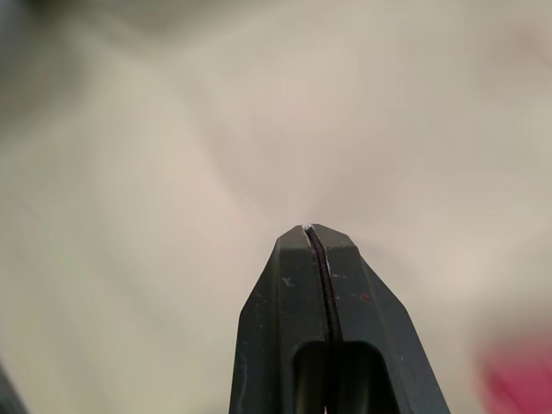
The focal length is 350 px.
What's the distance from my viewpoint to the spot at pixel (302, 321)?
48 mm
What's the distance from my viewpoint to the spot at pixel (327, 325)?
54 mm
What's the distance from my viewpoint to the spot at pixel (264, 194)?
99 mm
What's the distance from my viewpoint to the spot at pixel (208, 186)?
100 mm
